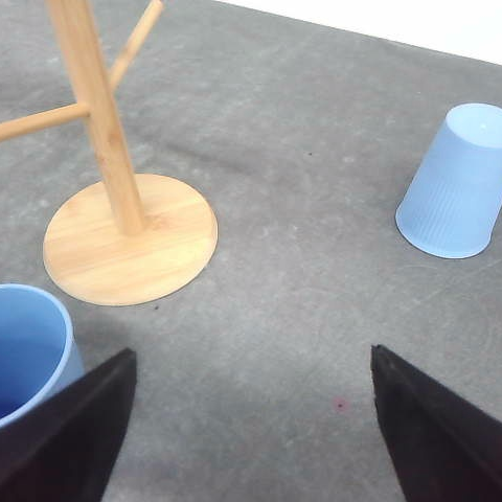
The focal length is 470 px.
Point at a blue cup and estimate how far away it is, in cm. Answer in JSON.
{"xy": [448, 211], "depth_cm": 38.2}
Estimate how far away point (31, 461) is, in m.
0.07
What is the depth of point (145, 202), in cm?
43.3
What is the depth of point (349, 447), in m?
0.31
